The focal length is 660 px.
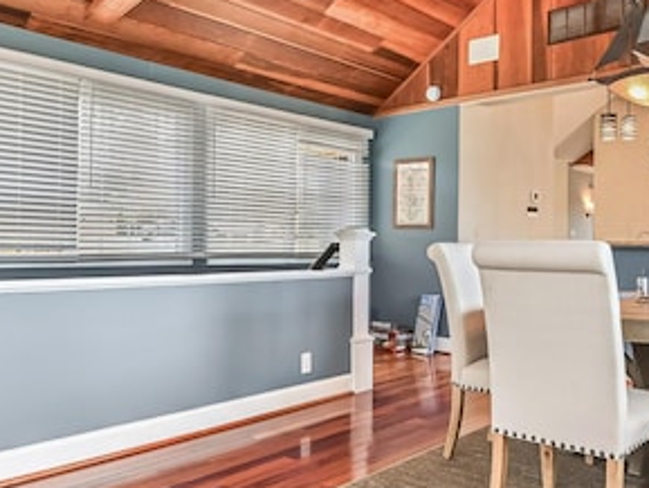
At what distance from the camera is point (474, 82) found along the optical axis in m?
5.70

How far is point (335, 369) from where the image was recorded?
442 centimetres

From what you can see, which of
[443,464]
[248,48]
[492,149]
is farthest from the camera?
[492,149]

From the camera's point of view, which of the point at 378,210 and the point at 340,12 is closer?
the point at 340,12

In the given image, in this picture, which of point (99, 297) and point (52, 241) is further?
point (52, 241)

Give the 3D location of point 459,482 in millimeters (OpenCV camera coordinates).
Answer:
(590, 1036, 2895)

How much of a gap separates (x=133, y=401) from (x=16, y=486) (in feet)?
2.19

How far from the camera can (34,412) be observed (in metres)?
3.07

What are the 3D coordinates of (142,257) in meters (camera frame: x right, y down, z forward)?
(-1.22, 0.09, 4.48)

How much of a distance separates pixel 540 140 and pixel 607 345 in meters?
3.99

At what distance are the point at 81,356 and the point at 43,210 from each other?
1114mm

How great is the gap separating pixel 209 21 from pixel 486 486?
10.9 feet

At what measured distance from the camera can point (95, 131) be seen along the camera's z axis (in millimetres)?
4187

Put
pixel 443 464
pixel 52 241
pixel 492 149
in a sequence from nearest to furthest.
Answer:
pixel 443 464
pixel 52 241
pixel 492 149

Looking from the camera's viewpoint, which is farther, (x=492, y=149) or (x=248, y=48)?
(x=492, y=149)

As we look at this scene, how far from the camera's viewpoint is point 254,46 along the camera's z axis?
4.82 metres

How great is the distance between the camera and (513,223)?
5.86 meters

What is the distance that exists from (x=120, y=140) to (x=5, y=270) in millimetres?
1086

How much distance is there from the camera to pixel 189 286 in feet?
12.0

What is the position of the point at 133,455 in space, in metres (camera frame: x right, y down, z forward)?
(-0.94, 1.04, 3.31)

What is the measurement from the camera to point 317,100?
587cm

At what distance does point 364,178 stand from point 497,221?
133cm

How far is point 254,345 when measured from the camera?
13.0 feet
